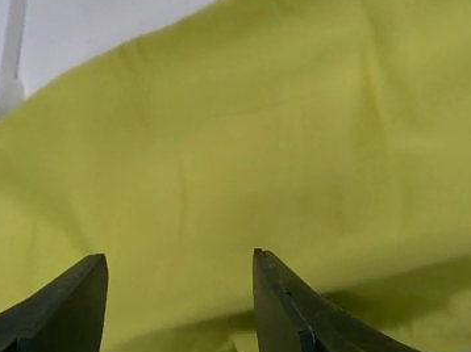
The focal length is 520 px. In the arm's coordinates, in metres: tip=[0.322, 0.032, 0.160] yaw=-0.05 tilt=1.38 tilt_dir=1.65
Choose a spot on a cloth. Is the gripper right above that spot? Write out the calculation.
Cloth: at (386, 114)
Going straight down, the gripper lands at: (324, 328)
Offset right in the image ≈ 0.045 m
Offset up in the image ≈ 0.090 m
Image right, in the arm's axes = (cos(yaw), sin(yaw)) = (cos(-0.05), sin(-0.05)) = (0.999, -0.050)
Image up, in the arm's axes = (-sin(yaw), cos(yaw)) = (0.050, 0.999)
Move = offset right * image right + offset up * image up = 0.045 * (0.999, -0.050) + 0.090 * (0.050, 0.999) = (0.049, 0.088) m
New position = tip + move = (0.322, 0.032) + (0.049, 0.088) = (0.371, 0.120) m
Length of the move = sqrt(0.049^2 + 0.088^2) = 0.101 m
Lined up (within 0.02 m)? 0.101 >= 0.02, so no
